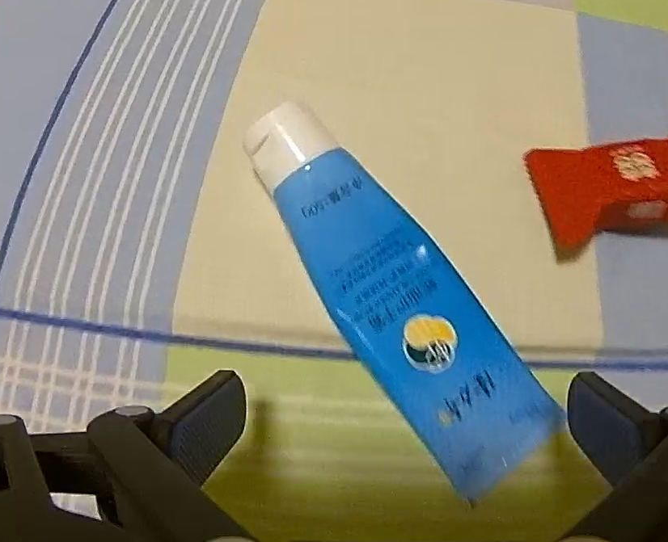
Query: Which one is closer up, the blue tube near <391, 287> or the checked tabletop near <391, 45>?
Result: the blue tube
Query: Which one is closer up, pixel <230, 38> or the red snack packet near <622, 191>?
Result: the red snack packet near <622, 191>
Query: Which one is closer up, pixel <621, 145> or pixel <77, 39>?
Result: pixel <621, 145>
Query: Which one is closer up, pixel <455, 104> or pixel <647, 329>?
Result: pixel <647, 329>
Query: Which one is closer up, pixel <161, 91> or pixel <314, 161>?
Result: pixel <314, 161>
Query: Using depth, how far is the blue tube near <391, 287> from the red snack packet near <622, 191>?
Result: 3.4 in
